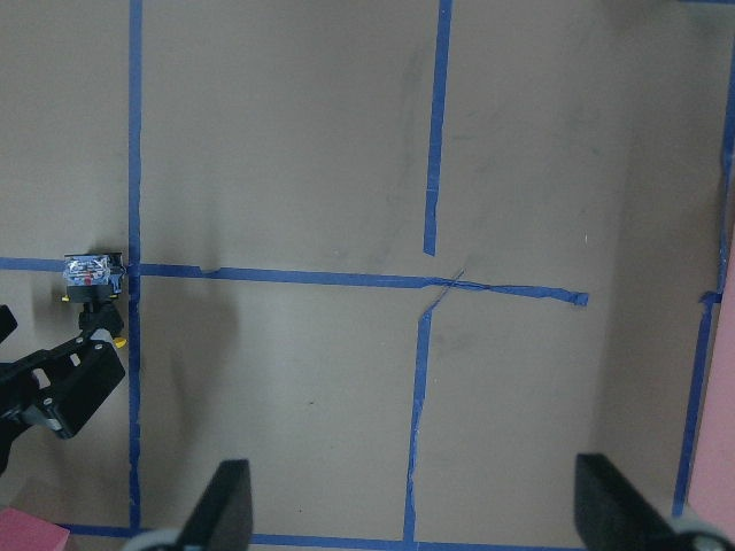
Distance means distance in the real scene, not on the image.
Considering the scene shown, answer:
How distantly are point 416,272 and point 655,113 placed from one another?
0.756 ft

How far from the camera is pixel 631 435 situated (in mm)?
463

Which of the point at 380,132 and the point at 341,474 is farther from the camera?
the point at 341,474

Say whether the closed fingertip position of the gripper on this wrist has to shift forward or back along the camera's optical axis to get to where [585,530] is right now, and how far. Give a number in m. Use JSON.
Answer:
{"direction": "back", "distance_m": 0.021}

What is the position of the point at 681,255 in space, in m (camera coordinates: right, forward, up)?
(0.260, 0.443, 0.018)

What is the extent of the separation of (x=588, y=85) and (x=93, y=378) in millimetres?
419

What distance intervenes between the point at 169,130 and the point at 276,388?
230mm

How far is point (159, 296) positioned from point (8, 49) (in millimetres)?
227

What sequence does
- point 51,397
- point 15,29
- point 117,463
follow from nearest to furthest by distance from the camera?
point 51,397, point 15,29, point 117,463

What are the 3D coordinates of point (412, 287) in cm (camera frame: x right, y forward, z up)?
(3.7, 44.5, -0.8)

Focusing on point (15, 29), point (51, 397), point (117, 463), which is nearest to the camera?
point (51, 397)

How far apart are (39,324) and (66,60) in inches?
8.54

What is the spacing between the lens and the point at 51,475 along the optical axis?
46.6 cm

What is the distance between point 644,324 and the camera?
45.1 centimetres

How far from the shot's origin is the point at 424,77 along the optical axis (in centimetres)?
42.3

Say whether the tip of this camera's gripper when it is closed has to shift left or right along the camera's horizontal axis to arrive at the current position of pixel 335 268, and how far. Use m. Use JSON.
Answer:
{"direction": "left", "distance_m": 0.040}

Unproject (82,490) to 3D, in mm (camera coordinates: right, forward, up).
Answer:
(-253, 468, -188)

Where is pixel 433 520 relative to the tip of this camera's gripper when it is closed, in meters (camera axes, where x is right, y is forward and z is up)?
(0.045, 0.312, -0.158)

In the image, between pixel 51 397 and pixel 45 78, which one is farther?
pixel 45 78

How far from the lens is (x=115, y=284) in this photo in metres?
0.423

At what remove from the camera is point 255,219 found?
43.7 centimetres

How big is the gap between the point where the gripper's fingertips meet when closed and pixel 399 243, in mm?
293

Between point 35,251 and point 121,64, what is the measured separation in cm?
16.9

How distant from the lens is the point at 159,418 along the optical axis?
0.459m

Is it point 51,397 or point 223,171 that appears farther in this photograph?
point 223,171

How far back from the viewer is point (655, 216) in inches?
17.26

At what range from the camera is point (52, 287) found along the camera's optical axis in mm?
444
